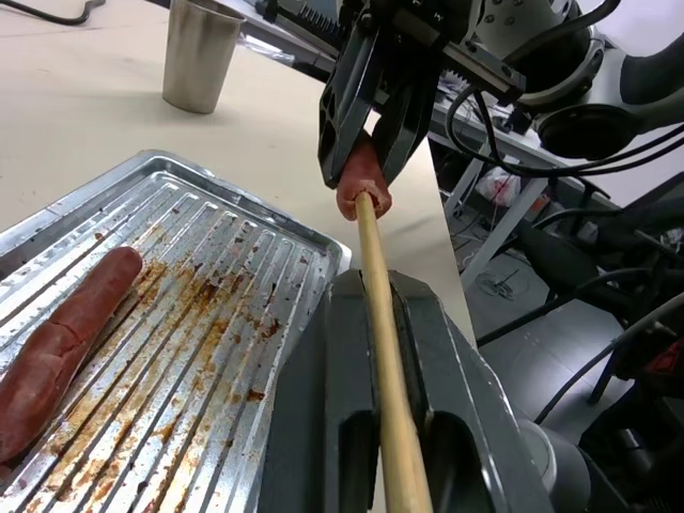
In camera coordinates, the wooden skewer at pixel column 377, row 299 has a depth of 77 millimetres.
Pixel column 576, row 80 appears at a camera distance of 280 millimetres.
The estimated depth of pixel column 273, row 207 from the camera is 291 millimetres.
From the camera, pixel column 599, row 108 is more distant than pixel column 181, row 451 by 143 millimetres.
Pixel column 75, row 368 is at a depth of 146 millimetres.
Pixel column 273, row 207 lies at a distance from the wooden skewer at pixel column 377, row 299 of about 224 millimetres.
Of the two, pixel column 556, row 113 and pixel column 187, row 275, the farther is pixel column 556, row 113.
